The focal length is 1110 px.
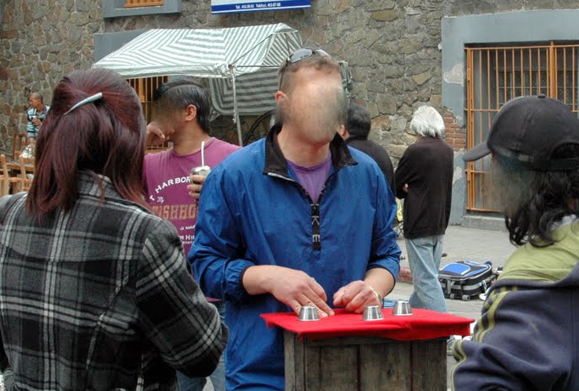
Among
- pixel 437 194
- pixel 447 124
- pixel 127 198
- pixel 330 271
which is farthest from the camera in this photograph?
pixel 447 124

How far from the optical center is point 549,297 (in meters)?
2.29

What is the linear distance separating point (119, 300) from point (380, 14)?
14296mm

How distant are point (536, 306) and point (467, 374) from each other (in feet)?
0.66

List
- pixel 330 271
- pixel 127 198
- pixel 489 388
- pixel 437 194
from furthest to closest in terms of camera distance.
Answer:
pixel 437 194
pixel 330 271
pixel 127 198
pixel 489 388

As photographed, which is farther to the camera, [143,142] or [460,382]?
[143,142]

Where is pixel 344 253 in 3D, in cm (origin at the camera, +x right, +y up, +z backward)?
(18, -19, -359)

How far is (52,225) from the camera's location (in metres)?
2.69

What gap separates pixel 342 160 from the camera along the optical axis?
3.67 meters

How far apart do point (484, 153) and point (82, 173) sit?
3.17ft

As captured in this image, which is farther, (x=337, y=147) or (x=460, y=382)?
(x=337, y=147)

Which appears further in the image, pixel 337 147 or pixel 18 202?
pixel 337 147

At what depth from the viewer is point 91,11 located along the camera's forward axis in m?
21.4

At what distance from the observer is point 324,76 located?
358 cm

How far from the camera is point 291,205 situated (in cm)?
355

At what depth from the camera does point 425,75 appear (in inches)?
635

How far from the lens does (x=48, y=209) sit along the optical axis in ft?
8.78

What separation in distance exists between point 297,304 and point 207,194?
0.53m

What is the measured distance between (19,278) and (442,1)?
13.8 m

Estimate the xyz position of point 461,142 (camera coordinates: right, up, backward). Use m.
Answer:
(2.43, 0.75, -15.64)

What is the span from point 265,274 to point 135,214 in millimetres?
811

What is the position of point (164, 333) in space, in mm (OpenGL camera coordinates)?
(-298, -328, -2653)

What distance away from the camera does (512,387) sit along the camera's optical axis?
2.25 m
